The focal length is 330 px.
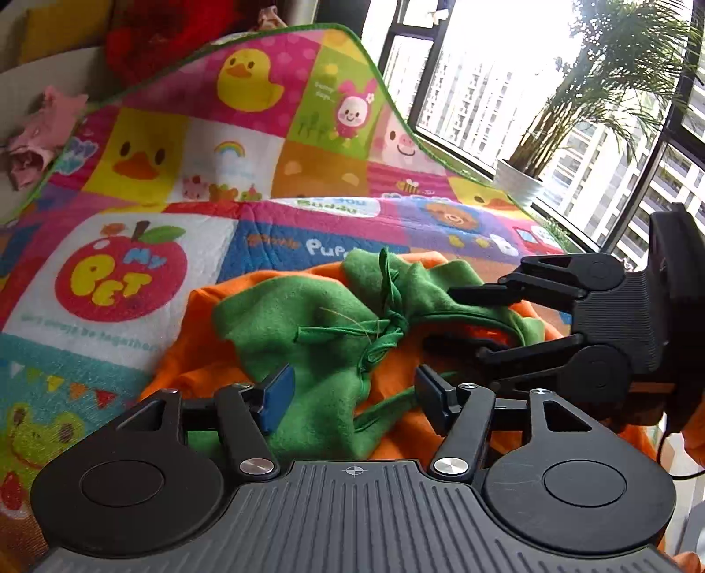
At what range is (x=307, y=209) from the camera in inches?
15.09

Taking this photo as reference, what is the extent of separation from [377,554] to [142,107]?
0.72m

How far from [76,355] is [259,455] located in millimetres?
206

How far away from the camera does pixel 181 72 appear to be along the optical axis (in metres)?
0.45

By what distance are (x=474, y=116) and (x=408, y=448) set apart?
2824mm

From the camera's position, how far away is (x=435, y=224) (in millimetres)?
430

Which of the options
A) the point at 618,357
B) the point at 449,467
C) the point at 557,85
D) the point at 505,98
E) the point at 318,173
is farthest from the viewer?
the point at 505,98

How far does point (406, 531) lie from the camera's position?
43 millimetres

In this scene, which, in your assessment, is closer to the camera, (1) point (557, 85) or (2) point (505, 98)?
(1) point (557, 85)

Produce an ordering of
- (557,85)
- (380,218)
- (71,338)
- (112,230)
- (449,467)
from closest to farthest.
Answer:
(449,467) → (71,338) → (112,230) → (380,218) → (557,85)

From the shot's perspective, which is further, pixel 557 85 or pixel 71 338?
pixel 557 85

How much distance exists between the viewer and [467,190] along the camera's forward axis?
27.70 inches

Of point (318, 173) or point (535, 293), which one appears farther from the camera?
point (318, 173)

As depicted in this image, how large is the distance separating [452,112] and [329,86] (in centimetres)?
245.1

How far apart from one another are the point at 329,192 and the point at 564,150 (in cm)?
202.8

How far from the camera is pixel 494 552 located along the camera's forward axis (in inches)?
1.42

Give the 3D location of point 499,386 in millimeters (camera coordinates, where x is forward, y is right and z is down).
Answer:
(170, 84, 54)

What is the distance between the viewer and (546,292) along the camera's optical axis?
20.4 cm

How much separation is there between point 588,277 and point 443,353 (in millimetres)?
121

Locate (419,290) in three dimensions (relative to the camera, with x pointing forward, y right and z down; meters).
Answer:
(0.230, 0.047, -0.001)

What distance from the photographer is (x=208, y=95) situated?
1.539 feet

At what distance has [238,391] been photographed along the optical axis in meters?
0.10

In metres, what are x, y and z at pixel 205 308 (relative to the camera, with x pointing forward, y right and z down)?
(0.191, -0.092, 0.011)
